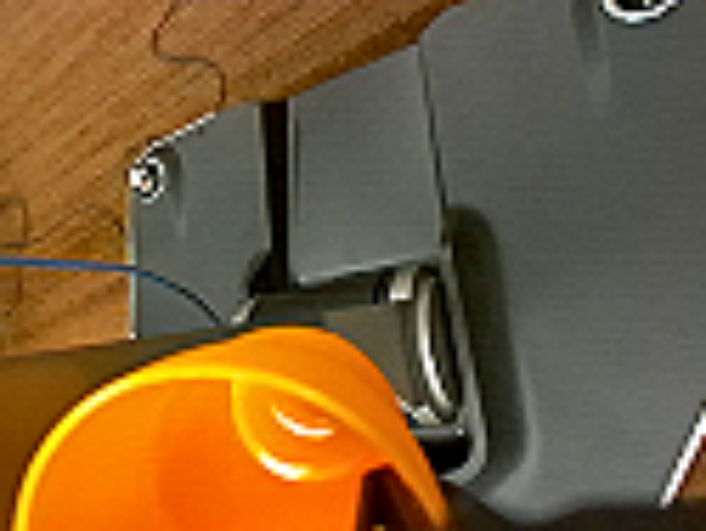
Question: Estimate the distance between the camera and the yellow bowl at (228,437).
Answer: 15.3 cm

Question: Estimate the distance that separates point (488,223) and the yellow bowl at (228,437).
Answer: 32.0 cm

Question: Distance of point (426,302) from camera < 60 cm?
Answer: Yes

